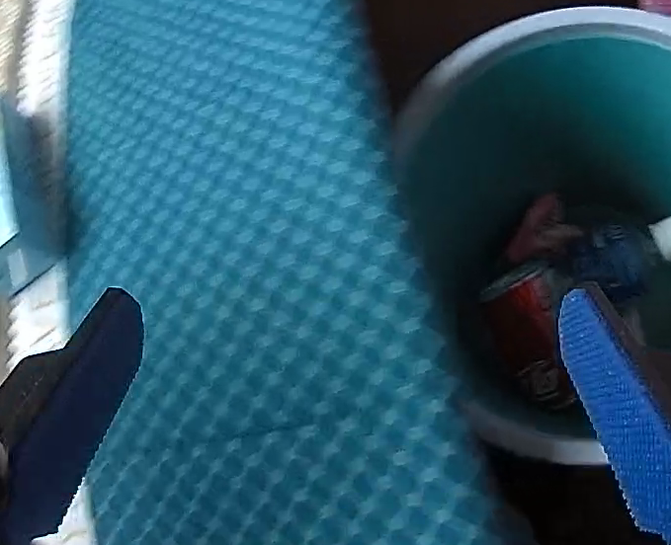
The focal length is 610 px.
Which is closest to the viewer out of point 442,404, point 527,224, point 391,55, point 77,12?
point 442,404

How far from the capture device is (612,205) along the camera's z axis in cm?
43.8

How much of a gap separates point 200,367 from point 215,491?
55 mm

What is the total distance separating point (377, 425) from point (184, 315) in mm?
102

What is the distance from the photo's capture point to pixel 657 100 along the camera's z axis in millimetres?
316

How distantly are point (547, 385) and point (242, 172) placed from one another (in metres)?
0.249

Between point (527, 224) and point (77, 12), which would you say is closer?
point (77, 12)

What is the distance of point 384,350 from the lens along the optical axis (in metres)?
0.234

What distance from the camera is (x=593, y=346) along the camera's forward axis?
101 millimetres

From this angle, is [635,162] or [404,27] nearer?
[635,162]

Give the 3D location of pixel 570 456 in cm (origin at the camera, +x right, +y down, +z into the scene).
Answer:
(10.1, 8.6, 24.7)

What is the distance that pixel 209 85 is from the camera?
1.000ft

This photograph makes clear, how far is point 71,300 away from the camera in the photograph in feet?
0.983

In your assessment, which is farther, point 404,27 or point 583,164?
point 404,27

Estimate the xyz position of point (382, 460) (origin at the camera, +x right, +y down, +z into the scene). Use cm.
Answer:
(1.7, 7.2, 22.3)

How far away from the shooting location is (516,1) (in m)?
0.855

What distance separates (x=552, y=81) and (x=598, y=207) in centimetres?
15.3

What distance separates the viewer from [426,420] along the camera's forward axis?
0.221m

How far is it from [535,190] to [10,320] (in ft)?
1.217

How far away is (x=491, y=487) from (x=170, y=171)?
211mm

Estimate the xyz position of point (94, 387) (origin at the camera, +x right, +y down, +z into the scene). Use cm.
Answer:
(-4.1, 2.1, 9.8)

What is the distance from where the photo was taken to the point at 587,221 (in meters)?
0.446

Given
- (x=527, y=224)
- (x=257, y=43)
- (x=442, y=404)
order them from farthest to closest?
(x=527, y=224), (x=257, y=43), (x=442, y=404)
